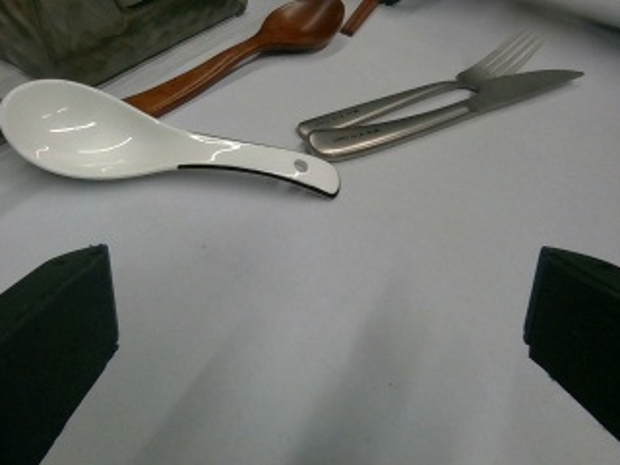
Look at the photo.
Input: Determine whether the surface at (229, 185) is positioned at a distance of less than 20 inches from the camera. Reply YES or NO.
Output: YES
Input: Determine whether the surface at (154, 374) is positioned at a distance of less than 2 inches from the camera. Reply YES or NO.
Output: NO
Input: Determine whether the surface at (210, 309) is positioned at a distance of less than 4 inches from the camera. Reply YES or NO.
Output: NO
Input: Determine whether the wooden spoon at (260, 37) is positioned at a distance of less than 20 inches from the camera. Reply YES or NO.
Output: YES
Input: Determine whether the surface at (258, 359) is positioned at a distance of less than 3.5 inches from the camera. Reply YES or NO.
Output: NO
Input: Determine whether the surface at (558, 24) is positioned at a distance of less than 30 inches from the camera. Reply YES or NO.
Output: YES
